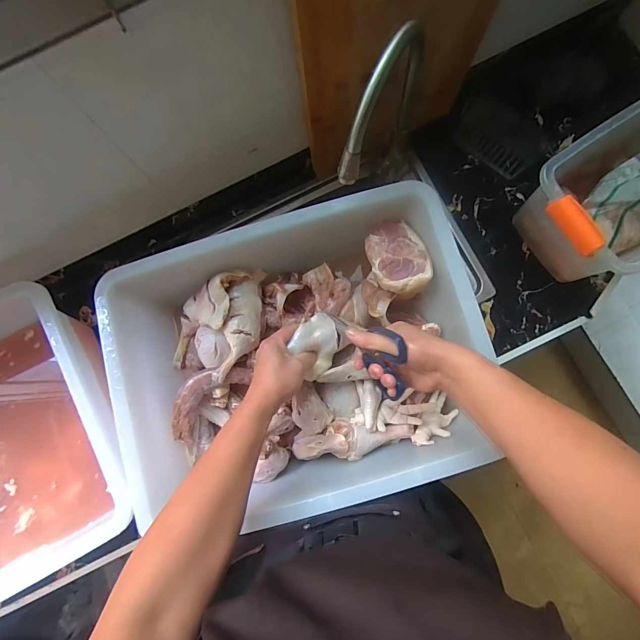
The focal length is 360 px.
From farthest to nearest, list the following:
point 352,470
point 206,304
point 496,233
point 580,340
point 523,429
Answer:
1. point 580,340
2. point 496,233
3. point 206,304
4. point 352,470
5. point 523,429

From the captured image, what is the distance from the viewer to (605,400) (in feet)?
3.89

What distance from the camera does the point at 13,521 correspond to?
1.826ft

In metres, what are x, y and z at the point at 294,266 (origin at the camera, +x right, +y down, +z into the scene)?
(-0.041, -0.087, 0.582)

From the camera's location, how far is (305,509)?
0.44m

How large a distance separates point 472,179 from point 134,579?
72.6 cm

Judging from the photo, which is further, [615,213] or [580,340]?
[580,340]

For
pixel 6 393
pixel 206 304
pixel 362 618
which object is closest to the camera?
pixel 362 618

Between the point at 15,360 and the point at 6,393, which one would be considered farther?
the point at 6,393

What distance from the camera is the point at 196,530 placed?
342 millimetres

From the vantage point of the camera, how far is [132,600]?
11.35 inches

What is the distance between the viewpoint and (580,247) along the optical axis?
486 millimetres

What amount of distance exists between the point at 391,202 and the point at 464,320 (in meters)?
0.20

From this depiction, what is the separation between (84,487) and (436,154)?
0.81 meters

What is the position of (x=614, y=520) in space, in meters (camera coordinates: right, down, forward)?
(0.215, 0.147, 0.264)

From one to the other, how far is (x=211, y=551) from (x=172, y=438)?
25.3 cm

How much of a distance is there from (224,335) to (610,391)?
1262 millimetres

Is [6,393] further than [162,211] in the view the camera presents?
Yes

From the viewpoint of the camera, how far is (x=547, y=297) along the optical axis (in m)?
0.61

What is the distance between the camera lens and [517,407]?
0.34 meters

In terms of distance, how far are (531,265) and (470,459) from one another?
1.231ft

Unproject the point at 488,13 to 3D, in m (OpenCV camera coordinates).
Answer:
(0.218, -0.396, 0.466)

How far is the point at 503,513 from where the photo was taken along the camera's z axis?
570mm
